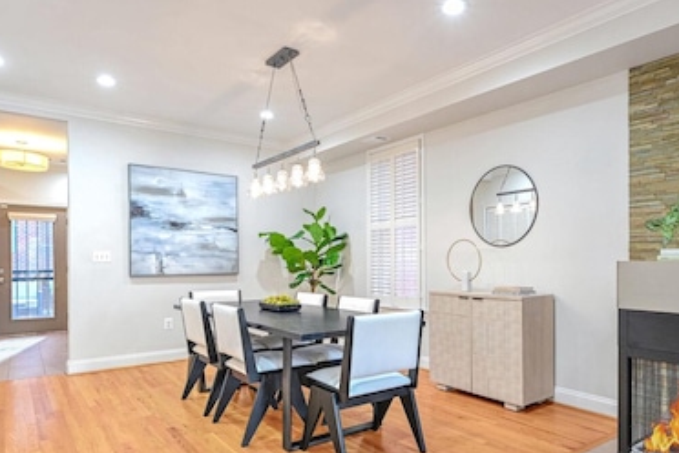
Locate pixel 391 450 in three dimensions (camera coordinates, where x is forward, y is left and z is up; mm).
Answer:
(2802, -317, -1338)

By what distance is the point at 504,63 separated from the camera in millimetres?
3693

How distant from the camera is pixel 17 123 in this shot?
5743 mm

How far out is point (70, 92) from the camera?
4866mm

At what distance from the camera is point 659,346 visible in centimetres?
211

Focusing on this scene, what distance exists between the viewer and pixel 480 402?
3736mm

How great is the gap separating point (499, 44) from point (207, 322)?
286 cm

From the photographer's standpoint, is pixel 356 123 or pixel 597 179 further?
pixel 356 123

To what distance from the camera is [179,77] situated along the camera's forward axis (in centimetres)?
441

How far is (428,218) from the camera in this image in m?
4.95

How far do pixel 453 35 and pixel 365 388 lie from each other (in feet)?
7.93

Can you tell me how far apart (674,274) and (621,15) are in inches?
67.1

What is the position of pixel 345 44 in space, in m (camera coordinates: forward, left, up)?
(3.65, -0.07, 1.26)

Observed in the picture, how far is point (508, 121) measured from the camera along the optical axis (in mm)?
4200

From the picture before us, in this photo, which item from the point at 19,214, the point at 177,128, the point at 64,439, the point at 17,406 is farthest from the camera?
the point at 19,214

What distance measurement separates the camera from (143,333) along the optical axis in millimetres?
5510

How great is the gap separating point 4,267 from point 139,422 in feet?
19.0

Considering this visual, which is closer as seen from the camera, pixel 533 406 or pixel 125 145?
pixel 533 406

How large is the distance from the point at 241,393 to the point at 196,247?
2254 mm

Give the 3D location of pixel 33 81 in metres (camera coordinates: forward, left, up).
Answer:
(4.60, 2.60, 1.21)

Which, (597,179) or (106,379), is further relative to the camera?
(106,379)

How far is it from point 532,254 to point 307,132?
3.28m

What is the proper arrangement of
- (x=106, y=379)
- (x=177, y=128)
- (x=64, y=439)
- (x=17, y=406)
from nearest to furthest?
1. (x=64, y=439)
2. (x=17, y=406)
3. (x=106, y=379)
4. (x=177, y=128)
